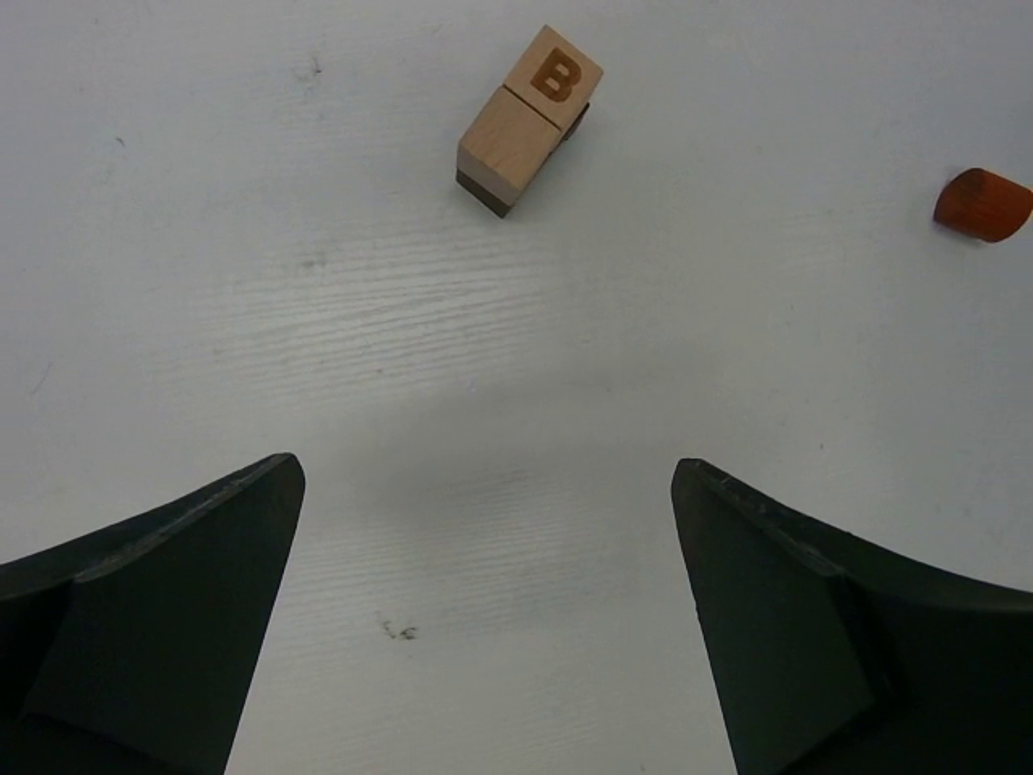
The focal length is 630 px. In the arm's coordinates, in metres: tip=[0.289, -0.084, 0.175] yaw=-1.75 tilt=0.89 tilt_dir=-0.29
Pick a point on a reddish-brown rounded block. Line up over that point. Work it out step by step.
Reddish-brown rounded block: at (980, 202)
Going straight down, the gripper lands at: (457, 430)
Gap right in the image ≈ 0.252 m
Gap up in the image ≈ 0.112 m
Image right, in the arm's axes = (cos(yaw), sin(yaw)) = (cos(-1.75), sin(-1.75)) = (-0.178, -0.984)
Image up, in the arm's axes = (-sin(yaw), cos(yaw)) = (0.984, -0.178)
Move = gap right × image right + gap up × image up = 0.252 × (-0.178, -0.984) + 0.112 × (0.984, -0.178) = (0.065, -0.268) m
Target = tip + move = (0.289, -0.084) + (0.065, -0.268) = (0.354, -0.352) m
Length of the move = √(0.065² + (-0.268)²) = 0.276 m
Lined up before the move (within 0.02 m)? 0.276 ≥ 0.02, so no
